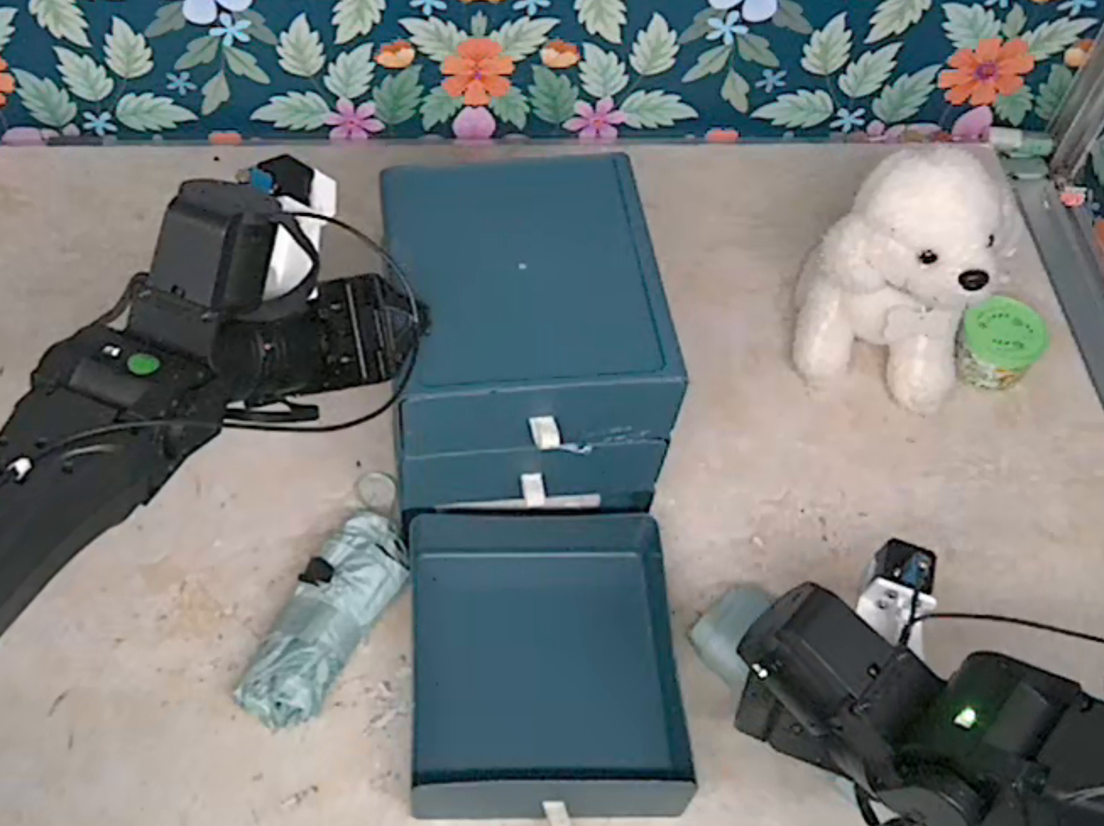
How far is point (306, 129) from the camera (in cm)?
124.7
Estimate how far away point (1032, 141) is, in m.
1.238
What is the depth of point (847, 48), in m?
1.186
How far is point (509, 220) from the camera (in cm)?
87.6
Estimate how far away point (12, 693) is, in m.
0.887
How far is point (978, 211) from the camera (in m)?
0.935
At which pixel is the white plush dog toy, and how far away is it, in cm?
(929, 235), 92.3 cm
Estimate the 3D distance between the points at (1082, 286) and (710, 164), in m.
0.354
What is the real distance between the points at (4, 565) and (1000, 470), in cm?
80.9
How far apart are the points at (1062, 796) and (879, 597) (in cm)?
22.5
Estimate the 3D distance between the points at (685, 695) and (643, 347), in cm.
24.3
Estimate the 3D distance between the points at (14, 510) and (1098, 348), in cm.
98.4
